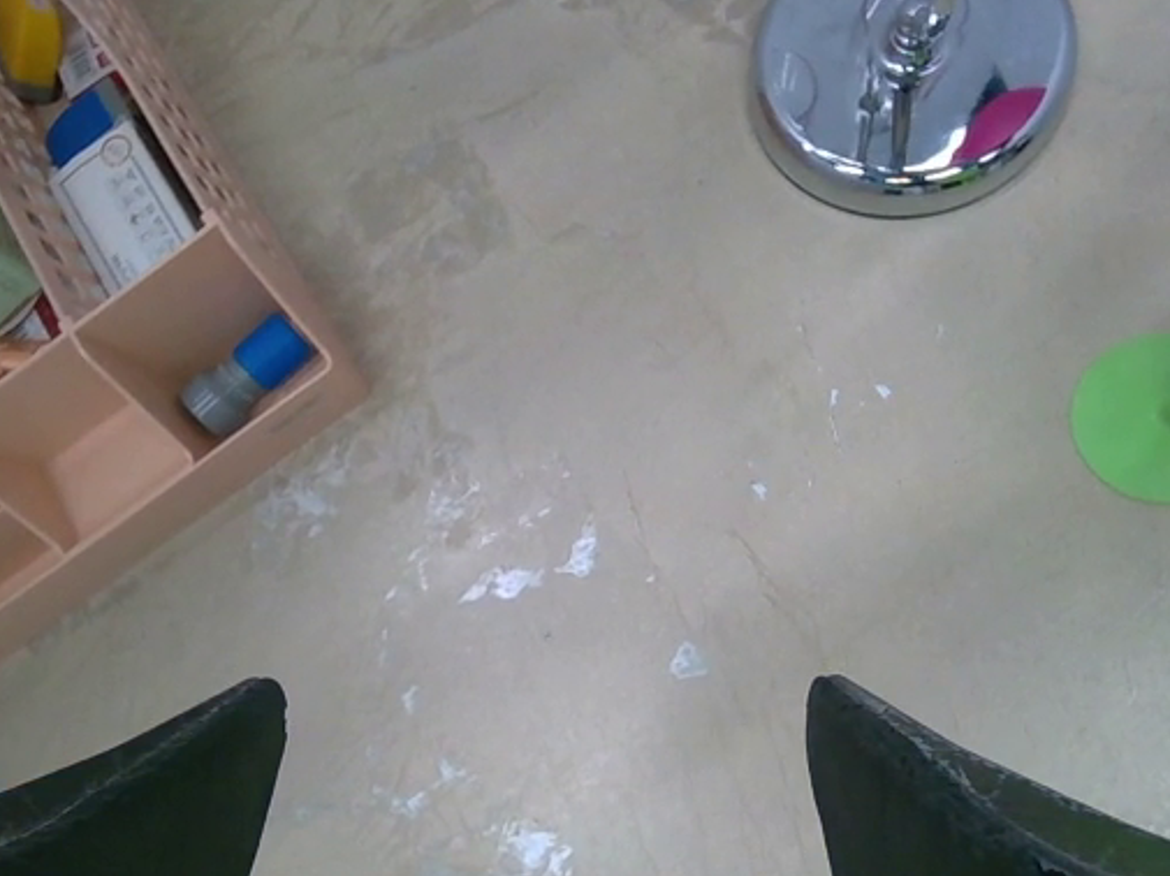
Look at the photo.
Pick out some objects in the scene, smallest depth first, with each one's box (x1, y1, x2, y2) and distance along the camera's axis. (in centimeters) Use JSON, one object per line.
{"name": "small bottle blue cap", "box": [234, 313, 313, 392], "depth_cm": 44.2}
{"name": "white medicine box", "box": [51, 116, 197, 292], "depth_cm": 45.2}
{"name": "small bottle blue cap", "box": [46, 79, 130, 167], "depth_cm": 48.3}
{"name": "white medicine box", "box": [58, 23, 116, 100], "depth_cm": 50.1}

